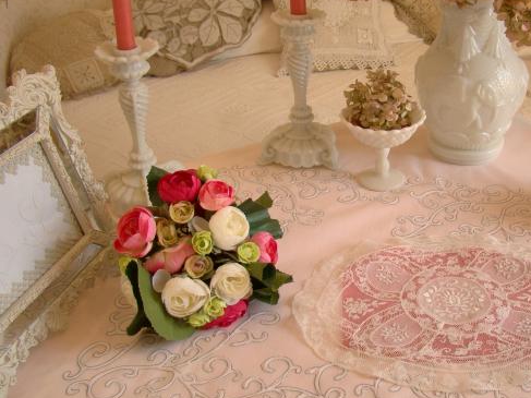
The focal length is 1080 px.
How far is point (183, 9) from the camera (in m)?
2.57
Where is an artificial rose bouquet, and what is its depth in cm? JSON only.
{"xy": [196, 253], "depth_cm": 126.8}
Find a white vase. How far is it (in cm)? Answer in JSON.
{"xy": [470, 85], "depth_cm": 152.6}
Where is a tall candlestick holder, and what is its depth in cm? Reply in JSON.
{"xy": [135, 120], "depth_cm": 141.3}
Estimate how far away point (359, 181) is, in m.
1.58
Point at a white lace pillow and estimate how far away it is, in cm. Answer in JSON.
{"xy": [196, 9], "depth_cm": 257.4}
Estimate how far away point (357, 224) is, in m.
1.48
